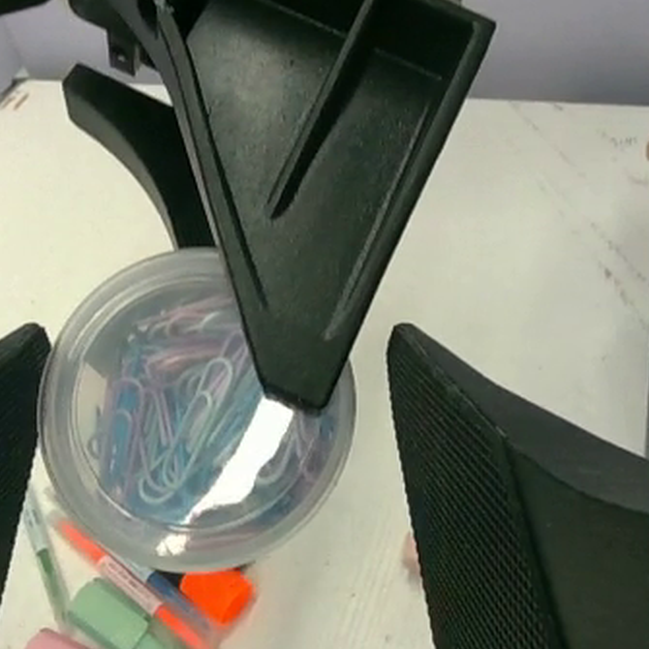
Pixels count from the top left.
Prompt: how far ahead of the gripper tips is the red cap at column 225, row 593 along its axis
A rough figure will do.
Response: 0.05m

